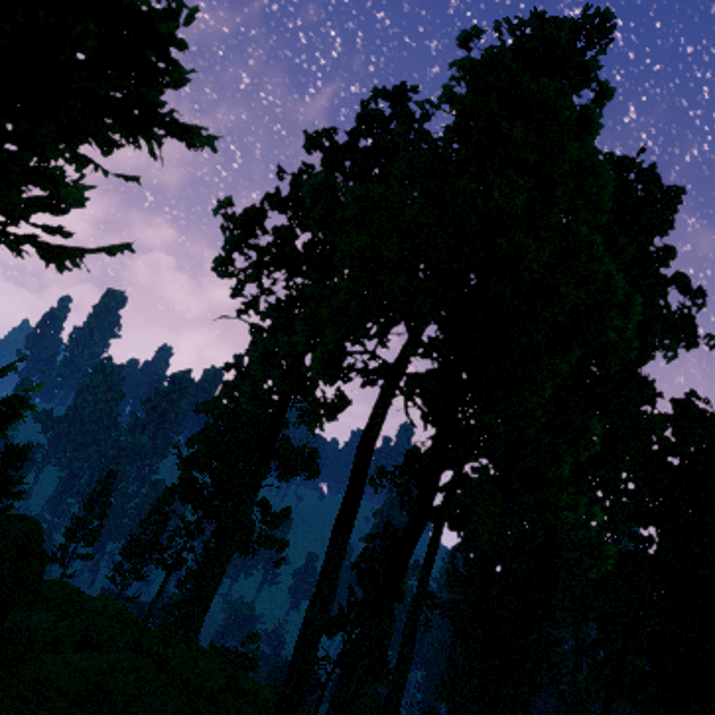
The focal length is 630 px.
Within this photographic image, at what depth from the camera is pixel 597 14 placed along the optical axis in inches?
952

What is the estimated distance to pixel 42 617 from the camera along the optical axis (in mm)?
27673

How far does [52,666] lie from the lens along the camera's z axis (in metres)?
21.4

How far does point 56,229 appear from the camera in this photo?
902 centimetres

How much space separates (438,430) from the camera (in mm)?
15308

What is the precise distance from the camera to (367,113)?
119 ft

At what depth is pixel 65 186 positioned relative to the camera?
5989mm

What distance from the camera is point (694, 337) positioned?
38501mm

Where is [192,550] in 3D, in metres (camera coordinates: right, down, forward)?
(-17.64, 20.30, 73.15)

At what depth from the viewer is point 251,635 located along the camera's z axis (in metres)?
77.1
